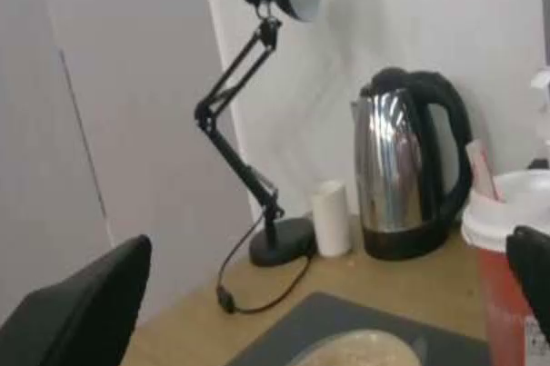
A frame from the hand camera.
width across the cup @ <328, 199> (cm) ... 7
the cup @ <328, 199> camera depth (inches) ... 32
